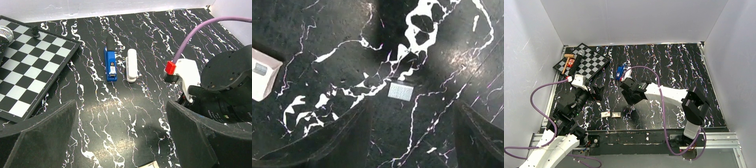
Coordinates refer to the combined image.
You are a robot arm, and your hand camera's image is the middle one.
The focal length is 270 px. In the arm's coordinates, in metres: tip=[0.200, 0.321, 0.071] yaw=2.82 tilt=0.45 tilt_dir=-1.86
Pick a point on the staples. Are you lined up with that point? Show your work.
Staples: pixel (401, 90)
Going straight down, the gripper lands at: (413, 68)
Gap right in the image: about -0.009 m
Gap up in the image: about -0.017 m
Image right, in the arm's axes = (cos(yaw), sin(yaw)) = (cos(2.82), sin(2.82)) = (-0.949, 0.316)
Image up, in the arm's axes = (-sin(yaw), cos(yaw)) = (-0.316, -0.949)
Move = gap right * image right + gap up * image up = -0.009 * (-0.949, 0.316) + (-0.017) * (-0.316, -0.949) = (0.014, 0.013) m
New position = tip + move = (0.200, 0.321) + (0.014, 0.013) = (0.214, 0.334) m
Distance to move = sqrt(0.014^2 + 0.013^2) = 0.019 m
Lined up (within 0.02 m)? 0.019 < 0.02, so yes
